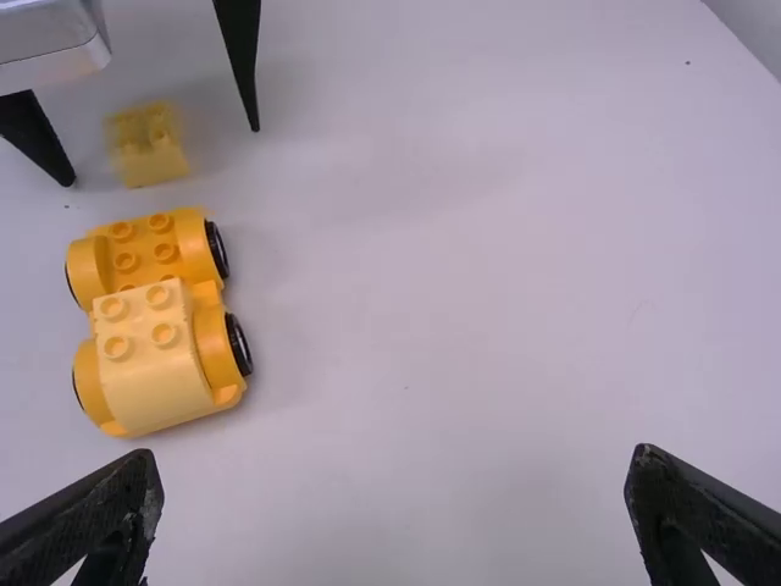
**How far is the paler yellow block at x=144, y=137 laterally from where the fingertips are?
[1] left by 4.9 in
[2] right by 4.9 in**
1

**What distance separates the paler yellow block at x=144, y=137 from the camera?
[1] 9.3 in
[2] 4.4 in**
1

**you need to point at the paler yellow block at x=144, y=137 - up or down in your camera picture?
[1] up
[2] down**
1

